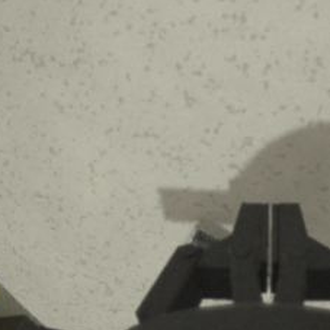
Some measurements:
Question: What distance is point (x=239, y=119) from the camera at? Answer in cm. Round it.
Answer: approximately 13 centimeters

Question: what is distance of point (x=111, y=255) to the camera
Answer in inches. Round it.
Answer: approximately 8 inches

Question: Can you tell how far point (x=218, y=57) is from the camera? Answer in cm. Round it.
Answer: approximately 12 centimeters

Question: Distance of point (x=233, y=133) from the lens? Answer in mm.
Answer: approximately 137 millimeters

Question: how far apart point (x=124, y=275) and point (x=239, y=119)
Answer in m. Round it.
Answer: approximately 0.11 meters

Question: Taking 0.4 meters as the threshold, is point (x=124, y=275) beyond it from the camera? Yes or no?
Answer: no

